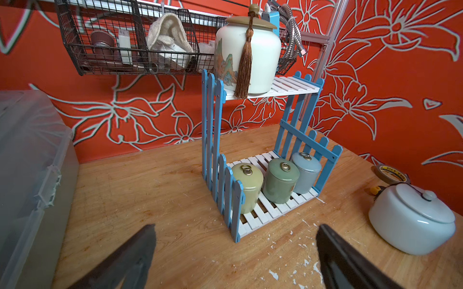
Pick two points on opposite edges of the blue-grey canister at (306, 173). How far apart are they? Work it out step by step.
True span ~ 10.5 cm
Edges: (305, 152), (308, 192)
Span in the image = sqrt((308 - 305)**2 + (192 - 152)**2) = 40 px
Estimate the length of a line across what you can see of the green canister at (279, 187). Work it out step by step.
True span ~ 10.9 cm
Edges: (276, 203), (286, 160)
Span in the image = sqrt((286 - 276)**2 + (203 - 160)**2) = 44 px
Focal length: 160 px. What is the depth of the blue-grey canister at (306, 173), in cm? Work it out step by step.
Distance from the camera = focal length * true span / span in the image = 160 * 10.5 / 40 = 42.0 cm
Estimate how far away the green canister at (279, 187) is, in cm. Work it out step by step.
Distance from the camera = focal length * true span / span in the image = 160 * 10.9 / 44 = 39.6 cm
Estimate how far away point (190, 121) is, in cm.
63.0
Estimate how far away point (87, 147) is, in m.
0.495
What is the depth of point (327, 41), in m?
0.787
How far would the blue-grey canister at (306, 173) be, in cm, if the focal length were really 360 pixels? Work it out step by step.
Distance from the camera = focal length * true span / span in the image = 360 * 10.5 / 40 = 94.5 cm
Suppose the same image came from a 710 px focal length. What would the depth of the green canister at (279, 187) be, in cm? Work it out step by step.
Distance from the camera = focal length * true span / span in the image = 710 * 10.9 / 44 = 175.9 cm
